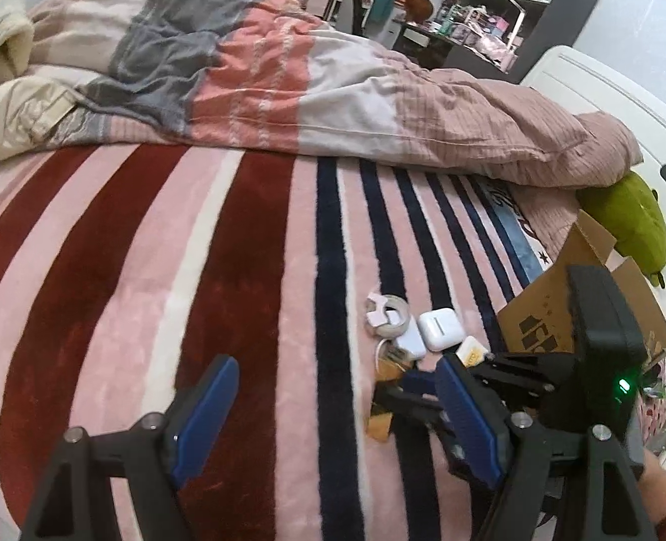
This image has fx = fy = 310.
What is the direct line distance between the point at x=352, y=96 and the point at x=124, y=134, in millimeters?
329 mm.
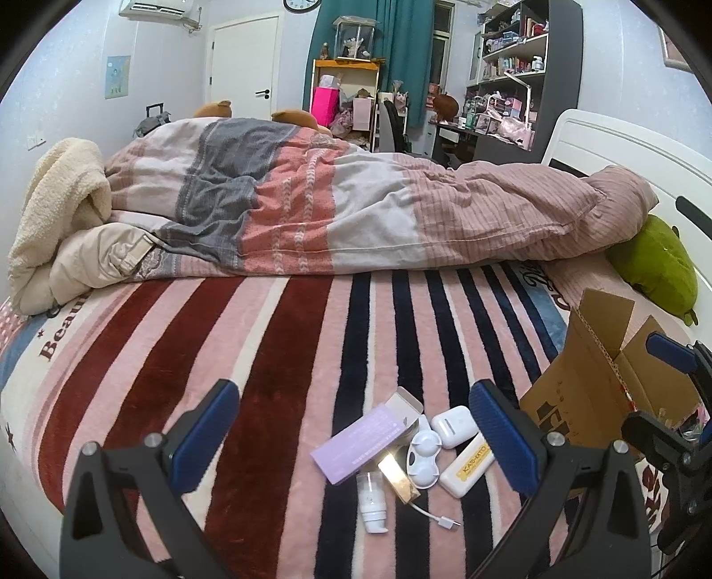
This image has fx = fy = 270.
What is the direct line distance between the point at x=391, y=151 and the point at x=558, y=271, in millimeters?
1510 mm.
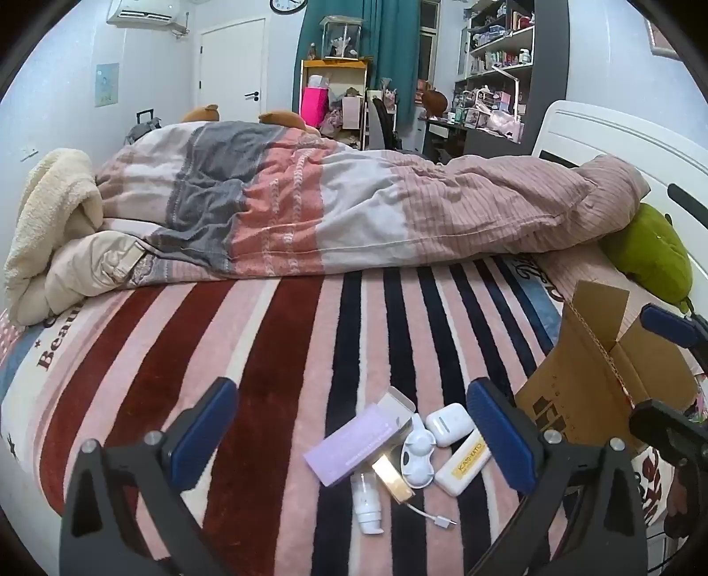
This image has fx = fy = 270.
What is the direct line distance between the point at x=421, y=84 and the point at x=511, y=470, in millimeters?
3018 mm.
